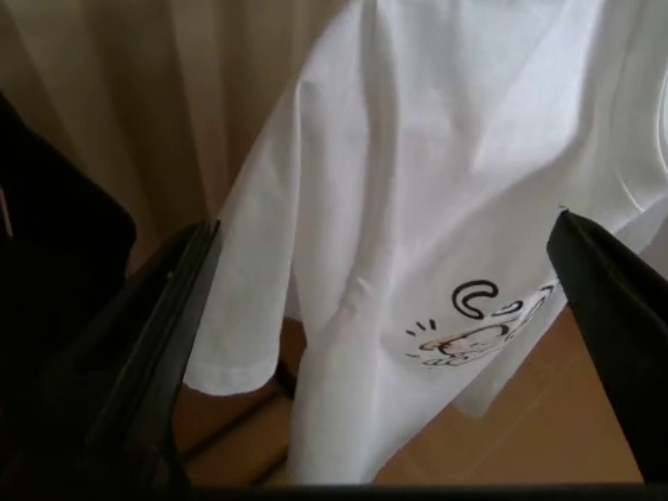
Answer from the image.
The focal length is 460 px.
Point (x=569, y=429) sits 52in from the camera.
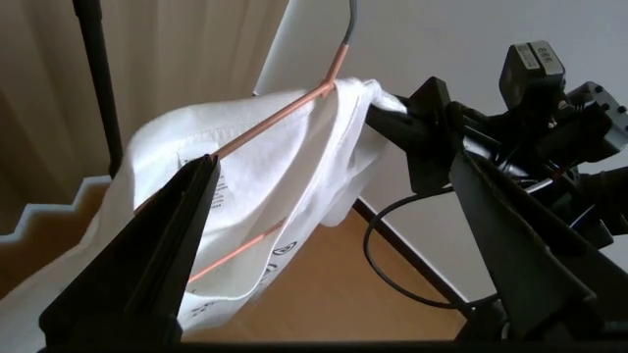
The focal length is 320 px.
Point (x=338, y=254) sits 63in from the camera.
